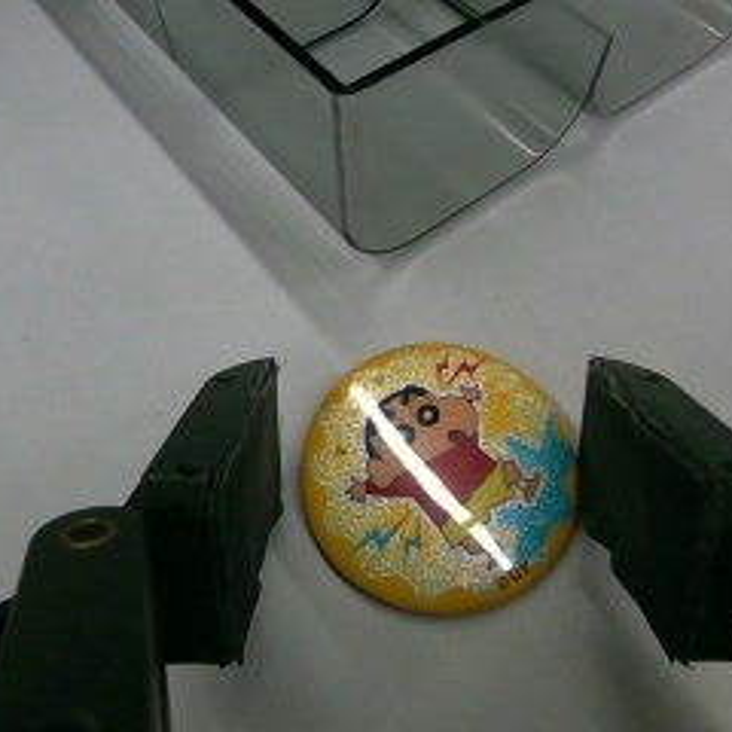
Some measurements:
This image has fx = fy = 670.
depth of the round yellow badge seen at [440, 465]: 10 cm
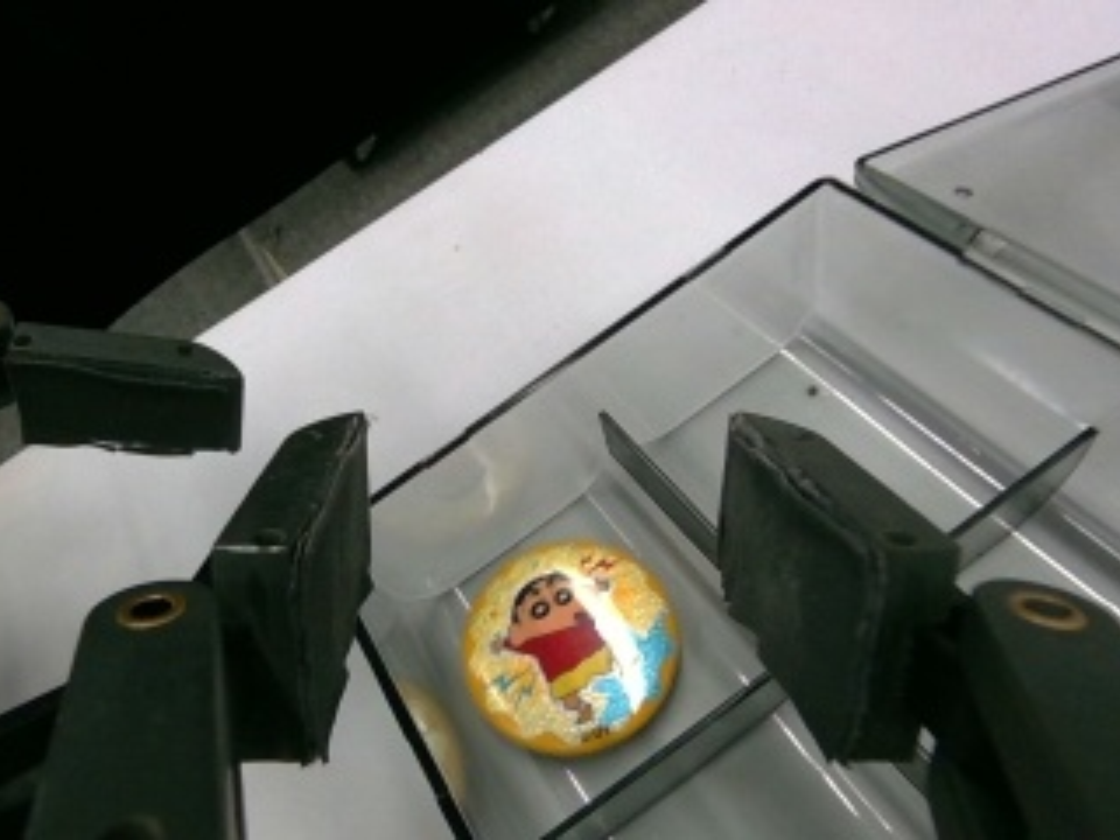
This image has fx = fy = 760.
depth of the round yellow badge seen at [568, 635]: 15 cm
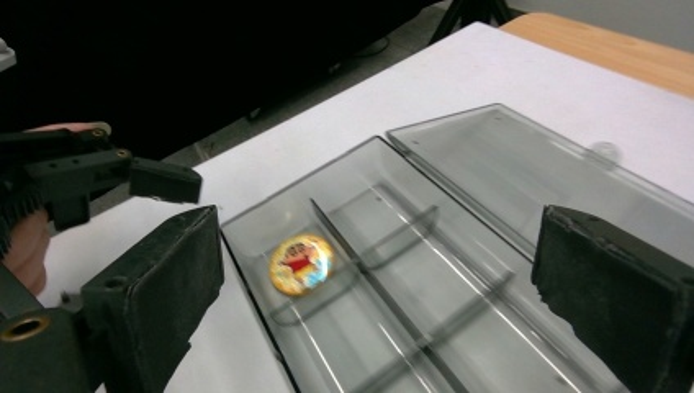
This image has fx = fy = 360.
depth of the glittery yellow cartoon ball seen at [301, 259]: 23 cm
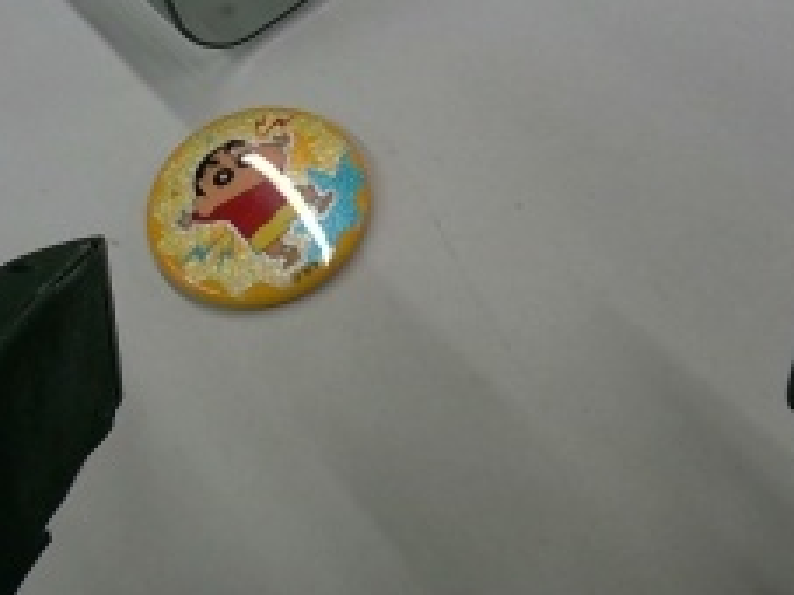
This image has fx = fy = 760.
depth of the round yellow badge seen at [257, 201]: 14 cm
